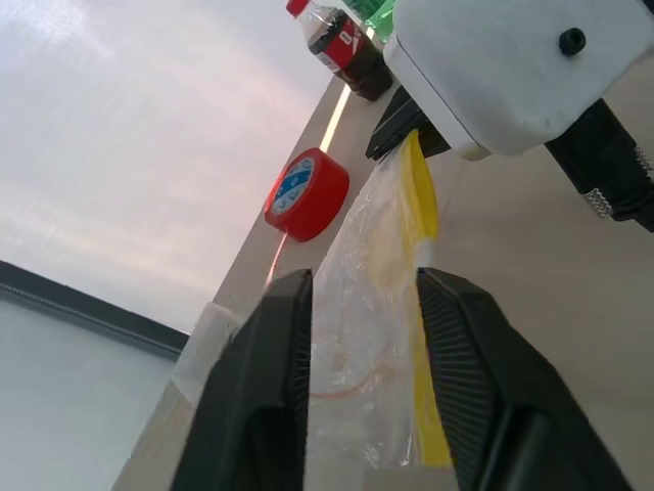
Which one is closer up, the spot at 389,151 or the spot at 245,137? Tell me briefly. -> Looks like the spot at 389,151.
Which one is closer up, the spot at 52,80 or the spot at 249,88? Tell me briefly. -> Looks like the spot at 52,80.
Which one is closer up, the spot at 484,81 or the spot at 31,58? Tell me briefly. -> Looks like the spot at 484,81.
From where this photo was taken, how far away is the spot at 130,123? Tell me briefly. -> Around 70.0 cm.
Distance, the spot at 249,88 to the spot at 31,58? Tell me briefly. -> 35.0 cm or so.
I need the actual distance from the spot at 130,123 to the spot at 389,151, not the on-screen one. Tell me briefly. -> approx 66.5 cm
